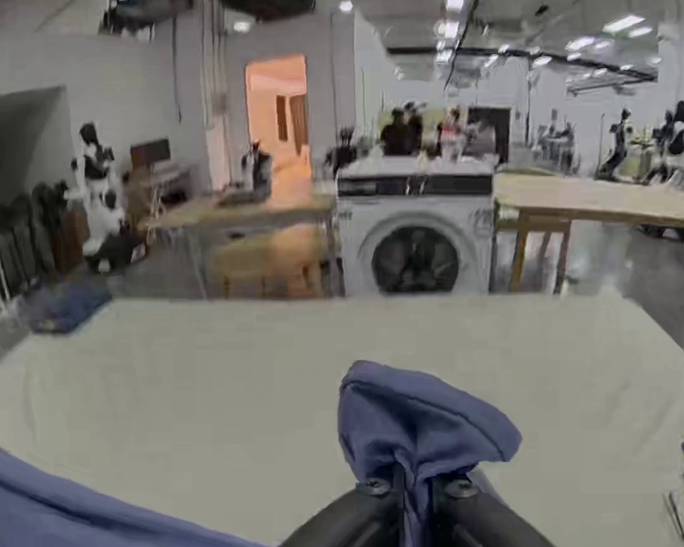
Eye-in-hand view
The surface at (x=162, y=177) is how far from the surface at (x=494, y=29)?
roughly 638.1 centimeters
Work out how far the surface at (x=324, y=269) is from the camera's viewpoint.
roughly 173.7 centimeters
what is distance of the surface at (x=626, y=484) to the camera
roughly 33.7 centimeters
